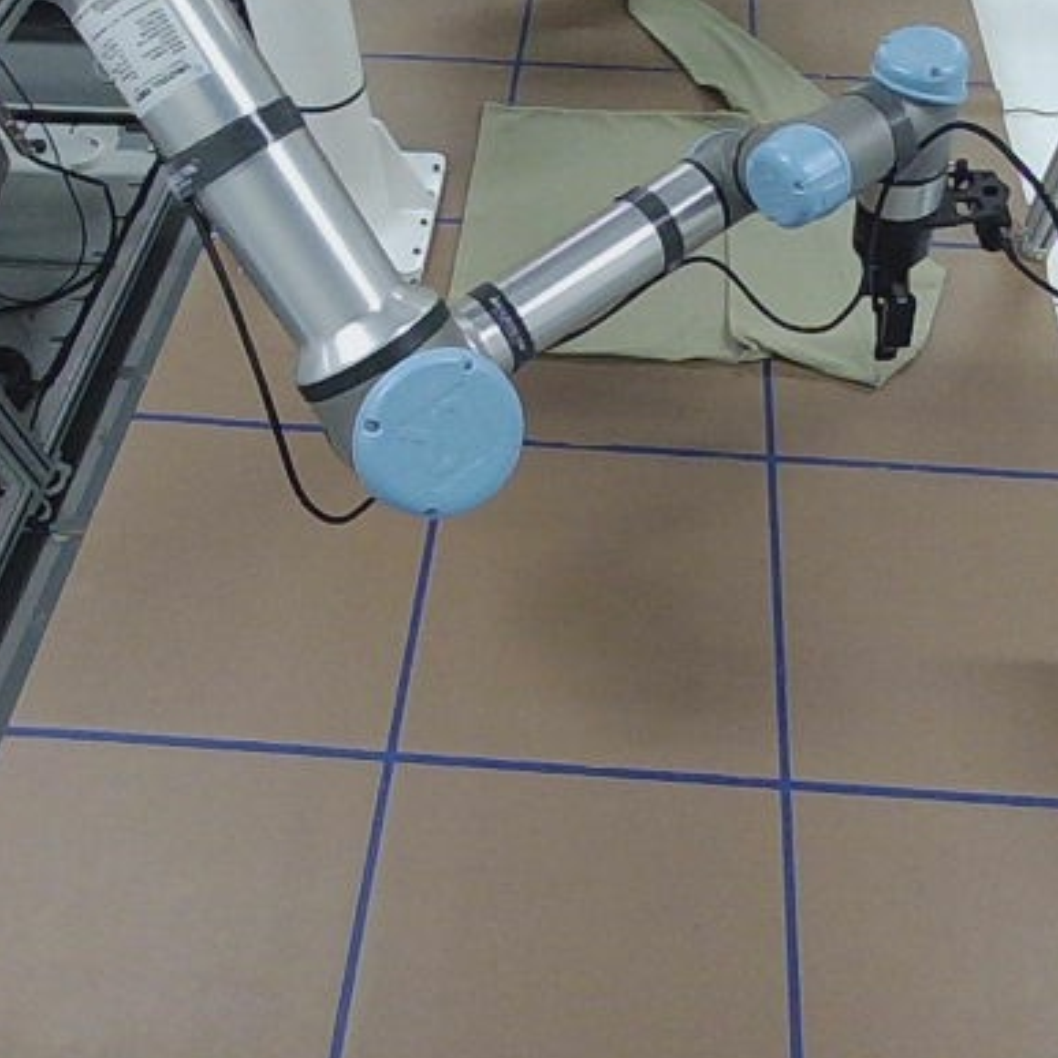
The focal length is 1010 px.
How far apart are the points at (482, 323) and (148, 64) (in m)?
0.319
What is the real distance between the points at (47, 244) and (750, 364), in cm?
199.1
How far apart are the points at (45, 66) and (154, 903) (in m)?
3.093
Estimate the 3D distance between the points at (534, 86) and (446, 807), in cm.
118.7
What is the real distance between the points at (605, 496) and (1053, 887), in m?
0.608
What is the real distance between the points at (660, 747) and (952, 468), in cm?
51.1
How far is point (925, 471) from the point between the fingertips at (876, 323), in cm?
24.8
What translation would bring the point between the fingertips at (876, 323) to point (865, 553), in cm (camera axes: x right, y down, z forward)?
1.5, 24.9, 9.4
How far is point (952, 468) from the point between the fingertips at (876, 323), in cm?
26.8
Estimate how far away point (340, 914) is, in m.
0.937
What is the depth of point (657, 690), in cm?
106.2
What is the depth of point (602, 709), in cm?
105.3
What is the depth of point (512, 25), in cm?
177.8
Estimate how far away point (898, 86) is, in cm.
79.7
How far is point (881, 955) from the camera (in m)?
0.916
